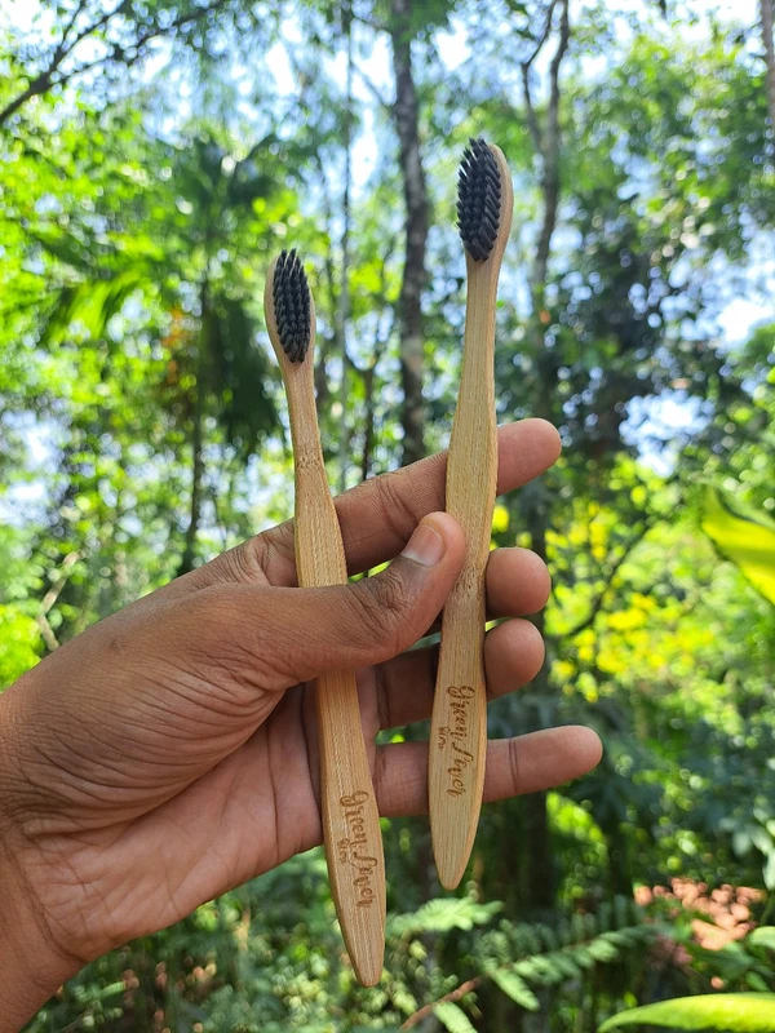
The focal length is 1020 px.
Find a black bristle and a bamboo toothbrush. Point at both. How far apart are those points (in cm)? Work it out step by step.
Black bristle: pixel (478, 199), depth ≈ 24.5 cm
Bamboo toothbrush: pixel (475, 522), depth ≈ 24.6 cm
Gap in the image plane ≈ 7.7 cm
Depth gap = 24.6 − 24.5 = 0.1 cm
Straight-line distance = √(gap in the image plane² + depth gap²) = √(7.7² + 0.1²) = 7.7 cm
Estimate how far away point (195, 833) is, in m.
0.252
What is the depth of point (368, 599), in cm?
22.0
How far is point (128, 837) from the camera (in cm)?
24.6
